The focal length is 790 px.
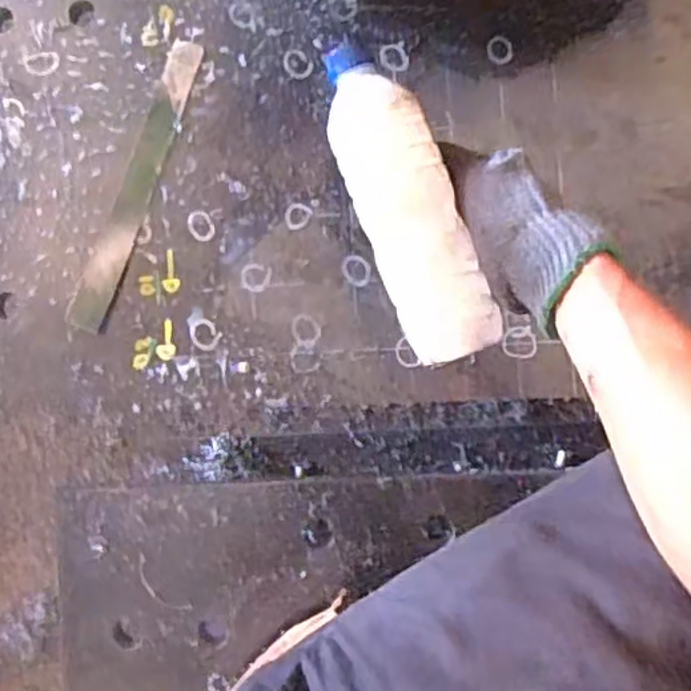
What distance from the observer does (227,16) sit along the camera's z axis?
0.704 meters

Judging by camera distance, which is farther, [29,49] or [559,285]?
[29,49]

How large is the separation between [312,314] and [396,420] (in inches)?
4.58

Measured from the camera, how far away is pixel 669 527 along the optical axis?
37.5 cm

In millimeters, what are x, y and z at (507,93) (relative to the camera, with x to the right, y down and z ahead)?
(142, -225, 711)

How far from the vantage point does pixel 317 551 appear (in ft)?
2.247

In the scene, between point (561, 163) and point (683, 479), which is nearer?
point (683, 479)

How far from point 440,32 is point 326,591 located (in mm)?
500

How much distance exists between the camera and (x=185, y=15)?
0.705 metres

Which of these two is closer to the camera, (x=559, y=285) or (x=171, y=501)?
(x=559, y=285)

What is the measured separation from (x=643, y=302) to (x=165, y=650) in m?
0.489

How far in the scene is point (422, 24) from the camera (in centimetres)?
70.6

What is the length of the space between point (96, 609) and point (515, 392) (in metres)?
0.409

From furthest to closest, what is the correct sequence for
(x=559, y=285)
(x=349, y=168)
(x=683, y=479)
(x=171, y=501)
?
(x=171, y=501), (x=349, y=168), (x=559, y=285), (x=683, y=479)

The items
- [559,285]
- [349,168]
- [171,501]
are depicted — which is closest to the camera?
[559,285]

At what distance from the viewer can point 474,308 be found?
517mm

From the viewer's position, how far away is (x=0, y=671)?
1415 millimetres

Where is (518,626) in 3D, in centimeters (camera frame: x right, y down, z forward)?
(8.2, 13.6, 40.4)

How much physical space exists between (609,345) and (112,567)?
0.468m

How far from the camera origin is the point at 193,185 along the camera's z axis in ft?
2.280

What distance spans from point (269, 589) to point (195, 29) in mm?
503

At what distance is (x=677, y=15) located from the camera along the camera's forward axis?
28.30 inches

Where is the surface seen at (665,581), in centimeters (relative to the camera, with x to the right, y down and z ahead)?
(14.8, 11.0, 39.5)
